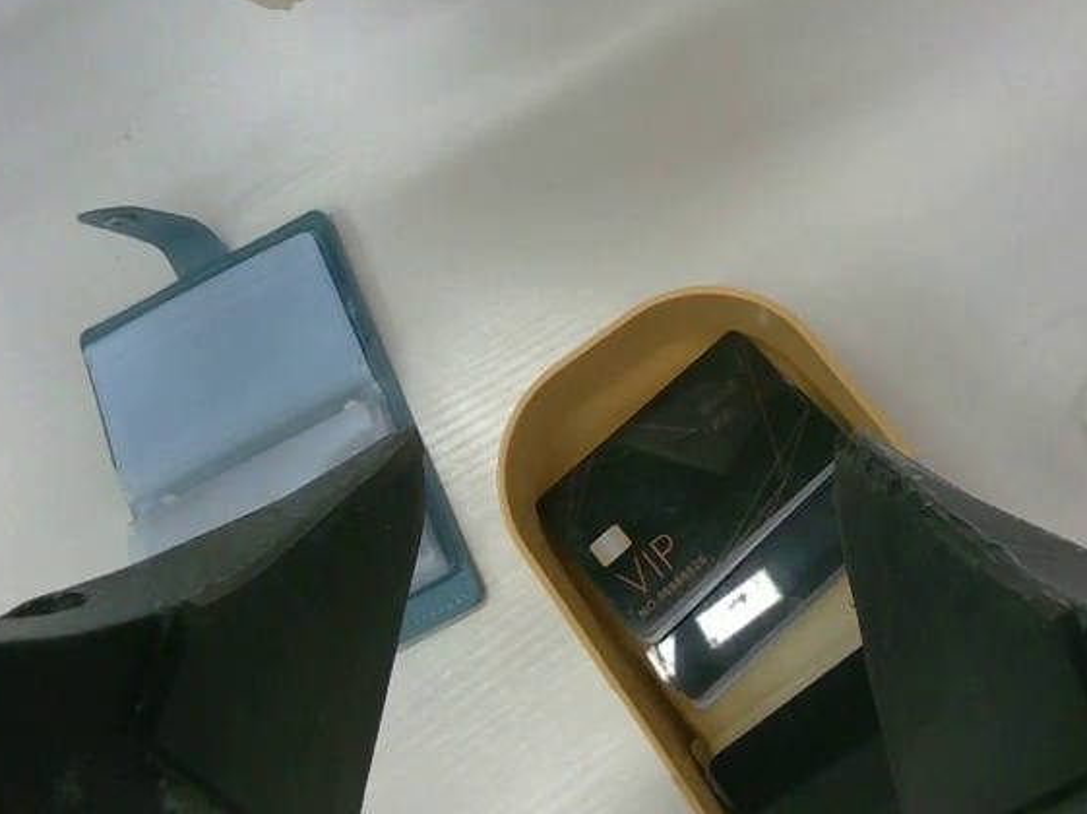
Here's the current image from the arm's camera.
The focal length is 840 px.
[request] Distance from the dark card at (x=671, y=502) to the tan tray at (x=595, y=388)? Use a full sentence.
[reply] The direct distance between the tan tray at (x=595, y=388) and the dark card at (x=671, y=502) works out to 4.1 cm.
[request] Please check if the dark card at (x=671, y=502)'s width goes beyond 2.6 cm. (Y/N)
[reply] Y.
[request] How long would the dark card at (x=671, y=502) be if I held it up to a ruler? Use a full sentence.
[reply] In the real world, the longest dimension of the dark card at (x=671, y=502) is about 8.3 cm.
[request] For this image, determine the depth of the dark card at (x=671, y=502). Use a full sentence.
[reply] The distance from the camera to the dark card at (x=671, y=502) is 25.0 cm.
